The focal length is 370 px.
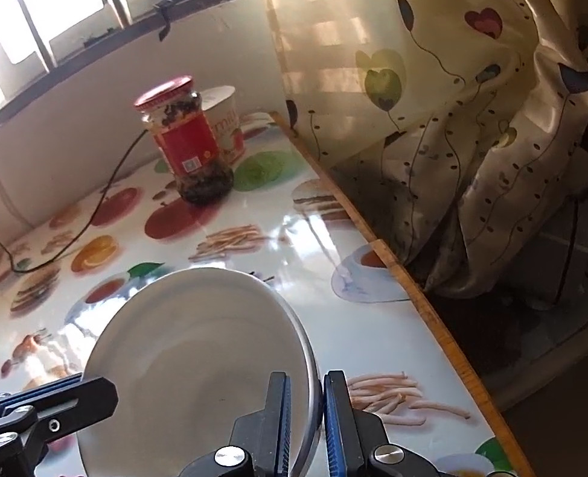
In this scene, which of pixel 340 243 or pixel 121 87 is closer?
pixel 340 243

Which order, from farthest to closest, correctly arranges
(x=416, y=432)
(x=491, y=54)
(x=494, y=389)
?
(x=494, y=389) → (x=491, y=54) → (x=416, y=432)

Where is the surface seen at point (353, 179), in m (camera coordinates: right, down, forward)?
(0.081, -0.082, 0.504)

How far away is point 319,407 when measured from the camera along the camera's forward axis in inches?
4.08

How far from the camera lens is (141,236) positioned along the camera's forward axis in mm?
395

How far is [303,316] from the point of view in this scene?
24.1 centimetres

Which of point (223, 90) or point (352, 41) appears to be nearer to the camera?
point (352, 41)

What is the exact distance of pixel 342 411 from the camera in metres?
0.090

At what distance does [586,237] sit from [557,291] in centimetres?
9.8

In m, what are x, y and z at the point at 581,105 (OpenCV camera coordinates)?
(0.311, -0.159, 0.299)

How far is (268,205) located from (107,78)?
370 millimetres

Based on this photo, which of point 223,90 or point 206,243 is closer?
point 206,243

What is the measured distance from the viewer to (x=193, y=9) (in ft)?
1.553

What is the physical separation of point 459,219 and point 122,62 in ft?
1.731

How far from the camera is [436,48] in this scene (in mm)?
383

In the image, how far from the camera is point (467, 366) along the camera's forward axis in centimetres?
18.1

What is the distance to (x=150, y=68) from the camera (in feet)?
1.647

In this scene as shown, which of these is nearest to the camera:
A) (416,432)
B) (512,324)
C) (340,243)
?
(416,432)

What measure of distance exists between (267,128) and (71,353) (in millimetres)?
393

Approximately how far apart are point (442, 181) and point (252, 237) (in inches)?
9.39

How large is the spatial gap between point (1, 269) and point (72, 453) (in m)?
0.465

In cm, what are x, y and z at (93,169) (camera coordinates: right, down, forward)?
(-33.7, -12.5, 55.9)

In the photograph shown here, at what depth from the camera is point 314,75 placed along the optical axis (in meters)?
0.447
